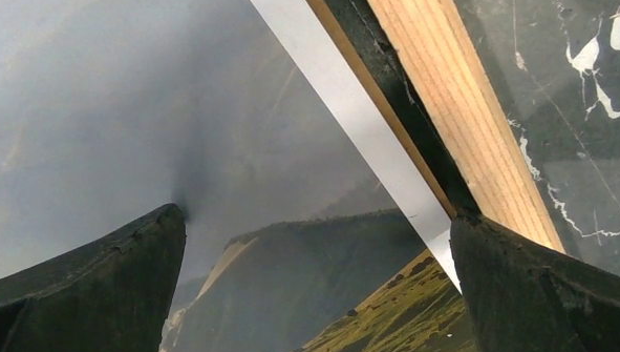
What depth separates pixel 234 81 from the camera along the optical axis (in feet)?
0.419

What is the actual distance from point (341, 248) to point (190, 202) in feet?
0.175

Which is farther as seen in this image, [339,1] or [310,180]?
[310,180]

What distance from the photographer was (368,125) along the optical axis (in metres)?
0.134

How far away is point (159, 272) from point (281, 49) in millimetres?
71

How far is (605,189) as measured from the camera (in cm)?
15.1

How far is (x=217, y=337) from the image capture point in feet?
0.598

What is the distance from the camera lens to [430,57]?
0.400 ft

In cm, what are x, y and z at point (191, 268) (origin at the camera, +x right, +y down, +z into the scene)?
(-4.2, 3.3, 16.4)

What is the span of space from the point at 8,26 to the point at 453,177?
0.136m

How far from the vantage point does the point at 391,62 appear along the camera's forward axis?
0.129 m

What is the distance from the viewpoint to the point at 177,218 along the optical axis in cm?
14.5

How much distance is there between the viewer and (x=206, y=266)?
16.3 centimetres

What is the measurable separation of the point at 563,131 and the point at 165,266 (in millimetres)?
129

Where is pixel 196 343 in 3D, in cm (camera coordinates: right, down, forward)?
(-4.5, 6.6, 18.4)

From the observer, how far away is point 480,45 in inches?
4.98

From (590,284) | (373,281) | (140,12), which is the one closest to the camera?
(590,284)

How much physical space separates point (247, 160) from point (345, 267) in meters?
0.054

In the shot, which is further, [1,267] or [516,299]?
[1,267]

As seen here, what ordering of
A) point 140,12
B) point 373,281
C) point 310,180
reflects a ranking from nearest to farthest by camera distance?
point 140,12
point 310,180
point 373,281

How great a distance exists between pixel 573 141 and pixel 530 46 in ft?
0.121

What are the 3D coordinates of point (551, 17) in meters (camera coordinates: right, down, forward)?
(0.067, -0.044, 0.122)
